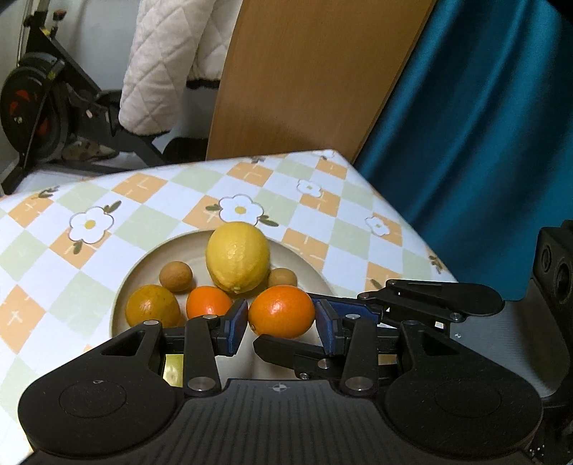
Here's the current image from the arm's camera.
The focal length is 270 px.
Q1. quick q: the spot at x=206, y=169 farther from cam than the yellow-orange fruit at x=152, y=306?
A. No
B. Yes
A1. B. Yes

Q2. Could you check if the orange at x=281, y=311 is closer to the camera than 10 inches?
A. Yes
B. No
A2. A. Yes

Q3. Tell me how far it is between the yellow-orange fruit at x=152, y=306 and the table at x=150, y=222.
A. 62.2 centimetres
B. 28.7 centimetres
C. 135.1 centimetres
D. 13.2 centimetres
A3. D. 13.2 centimetres

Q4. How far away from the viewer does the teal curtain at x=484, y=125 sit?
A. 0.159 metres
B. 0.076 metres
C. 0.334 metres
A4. C. 0.334 metres

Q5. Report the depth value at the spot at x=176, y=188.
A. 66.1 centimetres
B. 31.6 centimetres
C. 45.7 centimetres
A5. B. 31.6 centimetres

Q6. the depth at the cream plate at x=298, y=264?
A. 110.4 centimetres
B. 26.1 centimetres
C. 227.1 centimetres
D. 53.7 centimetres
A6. B. 26.1 centimetres

